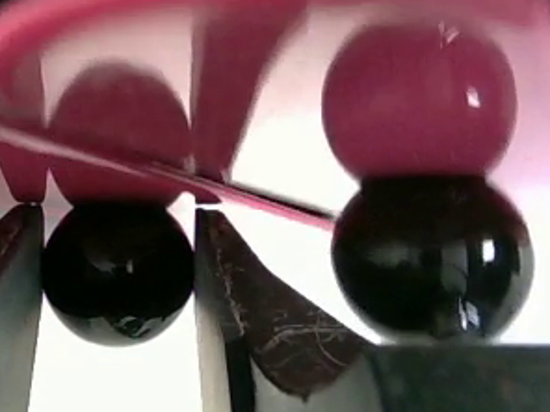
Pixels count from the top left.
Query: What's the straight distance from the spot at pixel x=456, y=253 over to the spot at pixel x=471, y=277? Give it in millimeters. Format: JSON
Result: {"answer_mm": 4}
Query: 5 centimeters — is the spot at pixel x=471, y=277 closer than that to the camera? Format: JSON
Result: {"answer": false}
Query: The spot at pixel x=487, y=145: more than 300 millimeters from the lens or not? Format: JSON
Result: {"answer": false}
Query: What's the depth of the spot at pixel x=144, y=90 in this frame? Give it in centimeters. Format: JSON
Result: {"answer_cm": 7.8}
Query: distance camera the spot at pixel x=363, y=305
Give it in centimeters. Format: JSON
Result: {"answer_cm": 11.9}
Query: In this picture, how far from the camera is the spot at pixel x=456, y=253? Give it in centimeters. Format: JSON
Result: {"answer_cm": 11.4}
